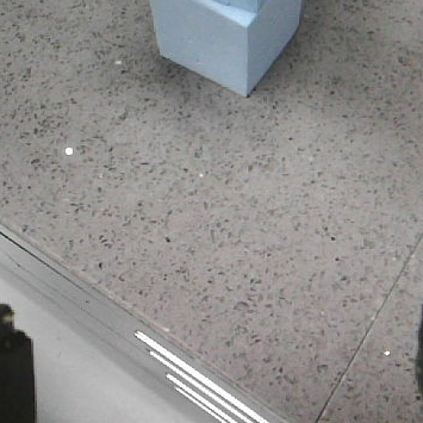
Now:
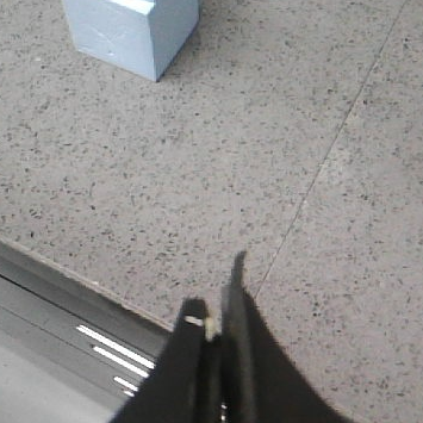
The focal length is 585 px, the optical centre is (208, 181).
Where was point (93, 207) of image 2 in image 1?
[168, 240]
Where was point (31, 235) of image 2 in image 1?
[99, 265]
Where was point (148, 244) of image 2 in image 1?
[227, 290]
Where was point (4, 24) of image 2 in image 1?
[84, 19]
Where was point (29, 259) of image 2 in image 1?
[95, 289]
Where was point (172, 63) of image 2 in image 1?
[265, 76]
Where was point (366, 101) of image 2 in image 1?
out of view
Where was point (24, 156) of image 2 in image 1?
[97, 173]
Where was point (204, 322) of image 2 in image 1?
on the gripper
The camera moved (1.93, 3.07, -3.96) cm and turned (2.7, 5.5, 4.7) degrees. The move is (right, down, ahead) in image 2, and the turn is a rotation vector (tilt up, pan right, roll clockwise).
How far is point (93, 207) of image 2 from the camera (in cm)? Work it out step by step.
Match in image 1: (168, 240)
Lens distortion: small
With the camera's turn undone = (168, 240) rotated by (-2.7, -5.5, -4.7) degrees = (117, 274)
Parallax in y = 274 - 207 = 67 px
Pixels from centre = 274 - 181 = 93 px
Depth = (focal length · move down - pixels from centre · move ahead) / parallax = (585 · 3.07 - 93 · (-3.96)) / 67 = (1795.95 - (-368.28)) / 67 = 2164.23 / 67 = 32.3 cm
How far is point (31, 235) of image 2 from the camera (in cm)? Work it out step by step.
Match in image 1: (99, 265)
Lens distortion: small
With the camera's turn undone = (99, 265) rotated by (-2.7, -5.5, -4.7) degrees = (47, 307)
Parallax in y = 307 - 235 = 72 px
Pixels from centre = 307 - 181 = 126 px
Depth = (focal length · move down - pixels from centre · move ahead) / parallax = (585 · 3.07 - 126 · (-3.96)) / 72 = (1795.95 - (-498.96)) / 72 = 2294.91 / 72 = 31.9 cm
